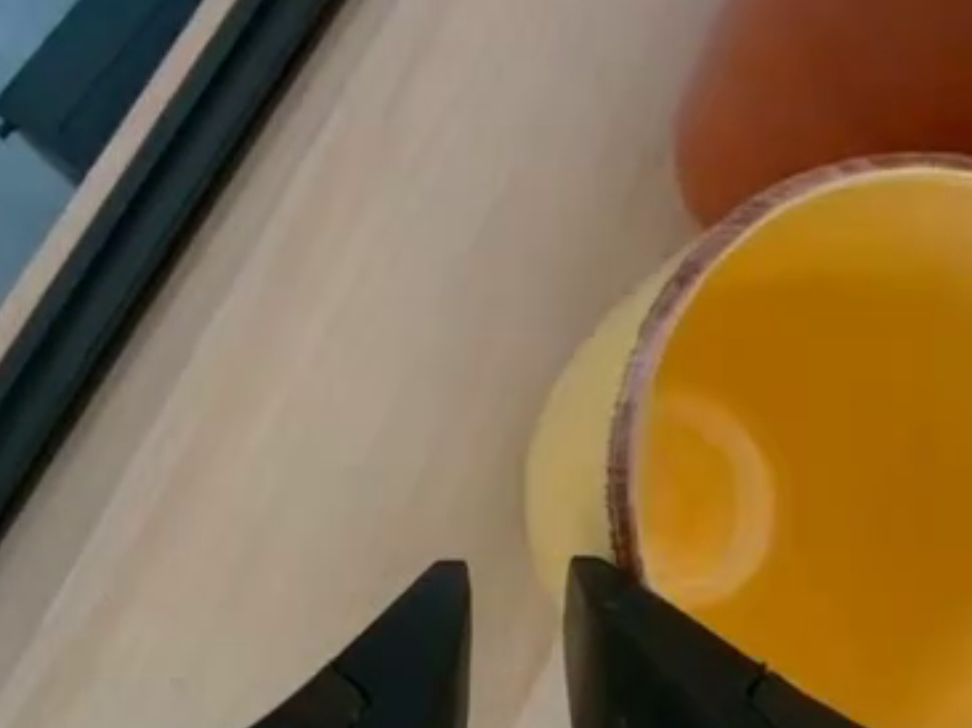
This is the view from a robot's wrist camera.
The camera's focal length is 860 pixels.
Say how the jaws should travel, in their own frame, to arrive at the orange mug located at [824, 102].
The gripper should go 5.3 centimetres to the right, 6.0 centimetres up and 5.3 centimetres forward.
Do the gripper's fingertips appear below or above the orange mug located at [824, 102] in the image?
The gripper's fingertips appear below the orange mug located at [824, 102] in the image.
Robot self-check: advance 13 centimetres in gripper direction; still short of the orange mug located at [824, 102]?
no
